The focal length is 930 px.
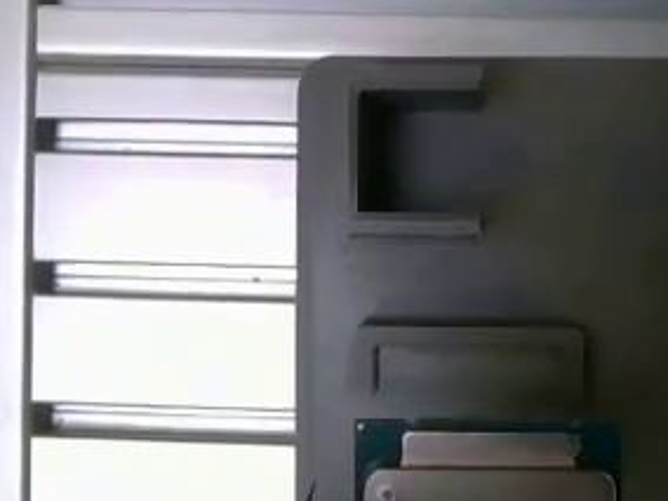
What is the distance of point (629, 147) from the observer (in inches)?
9.45

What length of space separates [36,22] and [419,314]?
13.2 cm

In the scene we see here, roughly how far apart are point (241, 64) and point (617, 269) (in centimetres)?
11.6

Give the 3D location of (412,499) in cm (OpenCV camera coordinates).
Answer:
(1.3, 4.1, 15.4)

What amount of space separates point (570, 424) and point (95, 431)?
5.93 inches

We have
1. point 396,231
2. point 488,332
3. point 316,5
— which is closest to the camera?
point 396,231

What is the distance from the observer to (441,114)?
0.806 ft

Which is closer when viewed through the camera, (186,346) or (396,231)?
(396,231)

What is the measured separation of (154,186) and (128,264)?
0.075 ft

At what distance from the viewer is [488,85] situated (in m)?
0.245

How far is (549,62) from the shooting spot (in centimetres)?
24.3

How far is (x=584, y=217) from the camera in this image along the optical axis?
0.241m

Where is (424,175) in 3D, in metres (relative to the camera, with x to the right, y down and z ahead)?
(0.024, -0.020, 0.246)

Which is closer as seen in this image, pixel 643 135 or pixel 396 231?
pixel 396 231

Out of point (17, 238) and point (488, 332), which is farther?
point (17, 238)

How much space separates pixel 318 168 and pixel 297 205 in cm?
1.2

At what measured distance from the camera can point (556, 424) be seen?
164 mm

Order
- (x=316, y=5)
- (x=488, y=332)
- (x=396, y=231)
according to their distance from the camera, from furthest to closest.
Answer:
(x=316, y=5), (x=488, y=332), (x=396, y=231)

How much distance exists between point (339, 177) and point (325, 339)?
0.056m

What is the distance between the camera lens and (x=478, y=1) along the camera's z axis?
25.0cm

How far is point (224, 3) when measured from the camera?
258 mm

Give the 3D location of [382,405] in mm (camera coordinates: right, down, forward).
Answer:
(13, 41, 246)

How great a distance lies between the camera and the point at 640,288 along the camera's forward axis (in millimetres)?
240
